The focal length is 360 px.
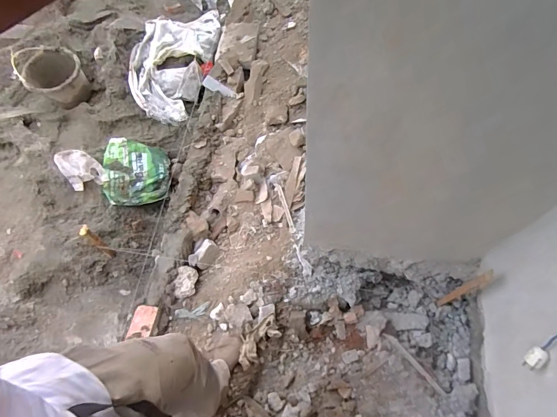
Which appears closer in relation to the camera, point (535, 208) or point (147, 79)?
point (535, 208)

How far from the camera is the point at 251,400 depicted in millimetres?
1151

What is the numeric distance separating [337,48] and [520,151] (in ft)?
1.349

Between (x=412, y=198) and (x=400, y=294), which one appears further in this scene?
(x=400, y=294)

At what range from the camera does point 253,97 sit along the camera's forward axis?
1.783 m

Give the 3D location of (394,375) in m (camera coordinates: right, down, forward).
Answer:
(0.384, 0.554, 1.186)

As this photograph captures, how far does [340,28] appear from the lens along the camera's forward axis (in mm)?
492

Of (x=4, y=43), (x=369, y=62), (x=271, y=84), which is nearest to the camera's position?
(x=369, y=62)

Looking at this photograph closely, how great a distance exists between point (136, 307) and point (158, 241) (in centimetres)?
38.4

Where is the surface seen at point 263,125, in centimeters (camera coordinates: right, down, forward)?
(-7.1, -39.7, 170.7)

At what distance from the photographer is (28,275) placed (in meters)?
1.397

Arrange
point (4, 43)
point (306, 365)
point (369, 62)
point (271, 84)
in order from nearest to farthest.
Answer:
point (369, 62) < point (306, 365) < point (271, 84) < point (4, 43)

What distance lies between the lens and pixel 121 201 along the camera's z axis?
161.7 centimetres

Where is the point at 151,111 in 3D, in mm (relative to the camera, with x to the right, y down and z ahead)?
(-656, -501, 1848)

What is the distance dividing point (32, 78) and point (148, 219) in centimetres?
100.2

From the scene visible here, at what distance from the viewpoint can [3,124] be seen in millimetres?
1731

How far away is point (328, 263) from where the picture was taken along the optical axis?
1.323m

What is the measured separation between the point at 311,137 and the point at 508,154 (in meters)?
0.370

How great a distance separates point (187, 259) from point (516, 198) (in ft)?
3.604

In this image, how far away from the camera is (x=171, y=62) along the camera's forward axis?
1.889 meters

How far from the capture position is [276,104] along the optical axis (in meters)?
1.750

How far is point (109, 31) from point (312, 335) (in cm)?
175.1

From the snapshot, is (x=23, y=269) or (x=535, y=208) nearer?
(x=535, y=208)
